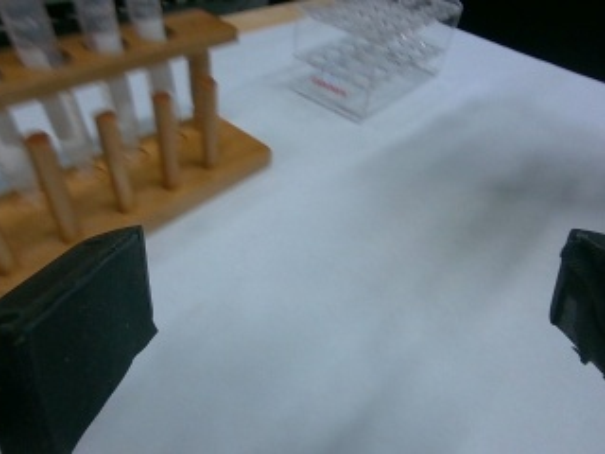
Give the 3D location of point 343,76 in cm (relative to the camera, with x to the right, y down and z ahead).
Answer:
(3.5, -12.9, 35.3)

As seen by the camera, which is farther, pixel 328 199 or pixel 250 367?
pixel 328 199

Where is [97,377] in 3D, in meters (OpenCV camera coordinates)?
(-0.036, 0.026, 0.072)

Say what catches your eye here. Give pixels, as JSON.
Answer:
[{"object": "rack", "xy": [101, 161]}]

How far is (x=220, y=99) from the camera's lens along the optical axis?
1.167 ft

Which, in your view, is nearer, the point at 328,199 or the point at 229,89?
the point at 328,199

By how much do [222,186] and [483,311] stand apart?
171mm

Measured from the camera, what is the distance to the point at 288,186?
0.921ft

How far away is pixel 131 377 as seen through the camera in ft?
0.58

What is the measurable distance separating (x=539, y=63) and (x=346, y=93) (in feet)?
1.03

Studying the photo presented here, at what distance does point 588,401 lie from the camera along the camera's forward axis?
18.8 cm

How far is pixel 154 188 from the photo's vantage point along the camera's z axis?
242 millimetres

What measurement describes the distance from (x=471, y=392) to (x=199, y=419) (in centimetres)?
12.2

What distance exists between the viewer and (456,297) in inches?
8.90

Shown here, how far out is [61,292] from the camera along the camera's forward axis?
0.213ft

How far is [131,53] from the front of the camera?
0.21m

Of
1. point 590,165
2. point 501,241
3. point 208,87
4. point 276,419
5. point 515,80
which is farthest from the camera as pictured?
point 515,80

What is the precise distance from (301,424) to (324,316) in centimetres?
5.5
